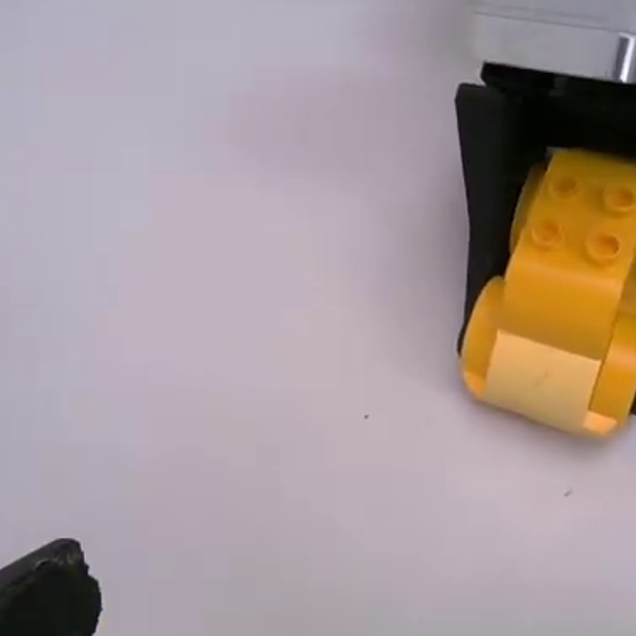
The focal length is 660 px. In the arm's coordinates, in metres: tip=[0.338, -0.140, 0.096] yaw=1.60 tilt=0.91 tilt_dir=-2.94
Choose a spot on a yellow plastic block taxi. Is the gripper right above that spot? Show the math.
Yellow plastic block taxi: pixel (569, 277)
Spot straight below the gripper: (497, 616)
Gap right in the image ≈ 0.031 m
Gap up in the image ≈ 0.086 m
Image right, in the arm's axes = (cos(yaw), sin(yaw)) = (cos(1.60), sin(1.60)) = (-0.029, 1.000)
Image up, in the arm's axes = (-sin(yaw), cos(yaw)) = (-1.000, -0.029)
Move = gap right × image right + gap up × image up = 0.031 × (-0.029, 1.000) + 0.086 × (-1.000, -0.029) = (-0.087, 0.029) m
Target = tip + move = (0.338, -0.140) + (-0.087, 0.029) = (0.251, -0.111) m
Distance to move = √((-0.087)² + 0.029²) = 0.092 m
Lined up (within 0.02 m)? 0.092 ≥ 0.02, so no
